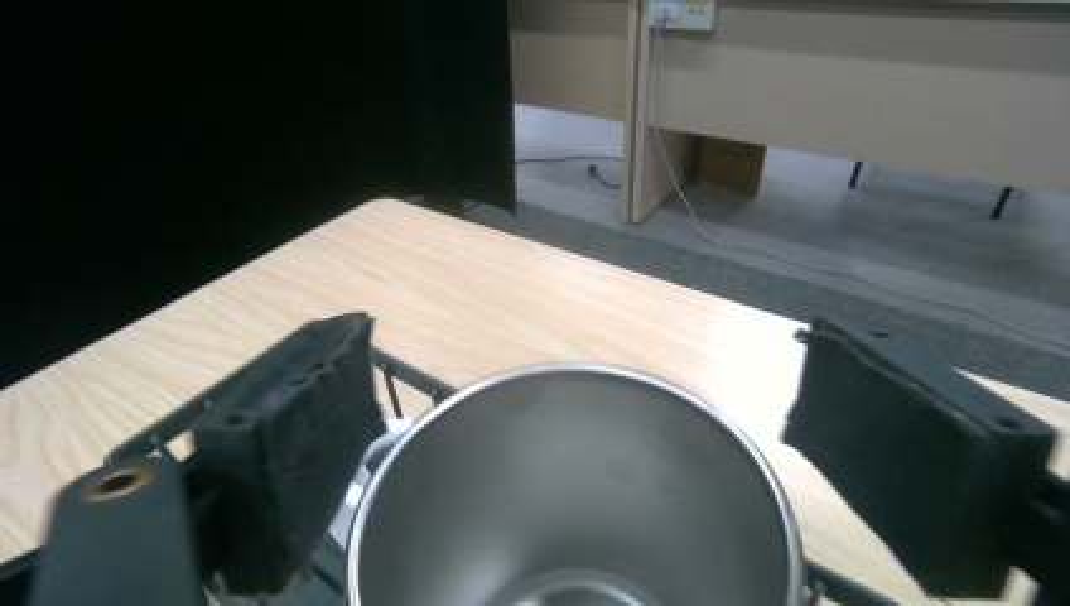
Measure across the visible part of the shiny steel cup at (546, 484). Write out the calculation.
Real span ≈ 8.2 cm
Edge pixels: (369, 484), (781, 484)
Span in pixels = 781 - 369 = 412 px
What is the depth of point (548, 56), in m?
1.65
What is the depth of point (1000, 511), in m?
0.06
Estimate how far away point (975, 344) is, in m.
1.25
